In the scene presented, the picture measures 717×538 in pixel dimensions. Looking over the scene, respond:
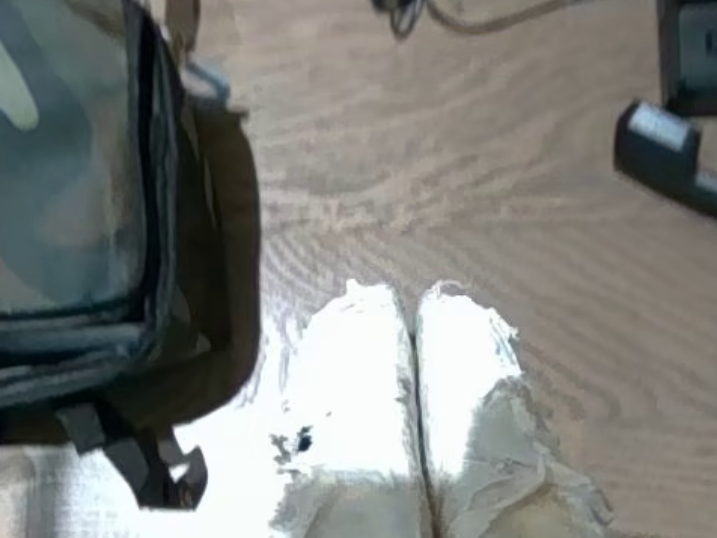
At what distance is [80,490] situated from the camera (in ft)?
2.137

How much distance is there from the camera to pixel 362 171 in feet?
2.289

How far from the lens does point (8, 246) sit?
0.507 metres

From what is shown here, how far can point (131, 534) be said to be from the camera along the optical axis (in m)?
0.645

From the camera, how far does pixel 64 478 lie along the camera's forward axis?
653 millimetres

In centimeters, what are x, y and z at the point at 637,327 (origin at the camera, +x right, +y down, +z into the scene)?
(19.0, 4.1, 67.0)

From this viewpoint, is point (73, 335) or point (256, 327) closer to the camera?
point (73, 335)

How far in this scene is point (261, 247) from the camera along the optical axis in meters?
0.687

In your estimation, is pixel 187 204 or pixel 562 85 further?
pixel 562 85

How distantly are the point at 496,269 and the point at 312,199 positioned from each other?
13.7cm

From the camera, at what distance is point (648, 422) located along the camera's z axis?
656 millimetres

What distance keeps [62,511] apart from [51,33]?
31.6 centimetres

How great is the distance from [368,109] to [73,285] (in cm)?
28.5

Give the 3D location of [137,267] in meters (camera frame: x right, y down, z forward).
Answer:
(-0.114, 0.000, 0.504)

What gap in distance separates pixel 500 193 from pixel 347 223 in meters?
0.109

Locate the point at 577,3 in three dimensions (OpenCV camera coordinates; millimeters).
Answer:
(155, -186, 721)

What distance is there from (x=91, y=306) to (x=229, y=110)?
25.0 centimetres

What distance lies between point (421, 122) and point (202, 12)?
6.97 inches

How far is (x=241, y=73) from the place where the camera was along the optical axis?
2.340ft

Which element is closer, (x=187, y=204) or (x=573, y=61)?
(x=187, y=204)

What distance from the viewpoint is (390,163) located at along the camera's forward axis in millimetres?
699
